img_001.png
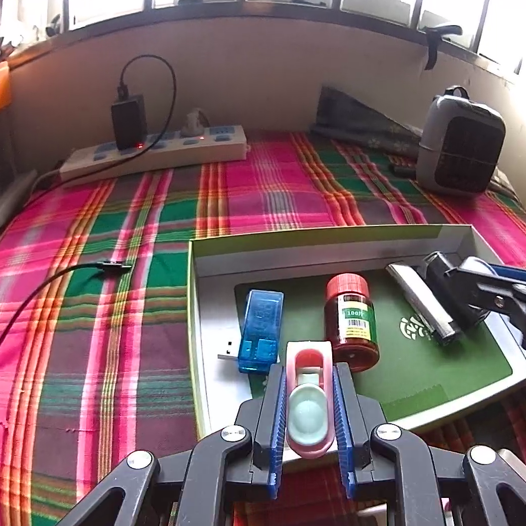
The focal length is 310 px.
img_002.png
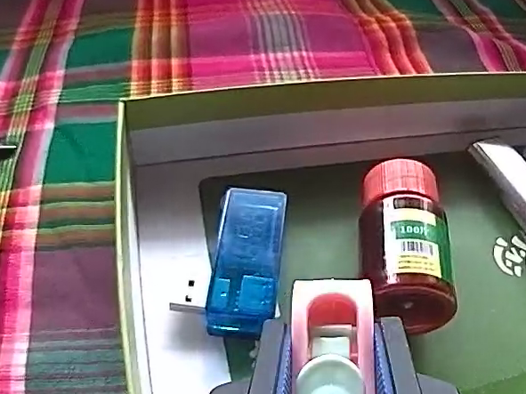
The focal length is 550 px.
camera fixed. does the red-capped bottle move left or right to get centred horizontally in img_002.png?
left
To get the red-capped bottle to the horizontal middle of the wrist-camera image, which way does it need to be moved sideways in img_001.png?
left
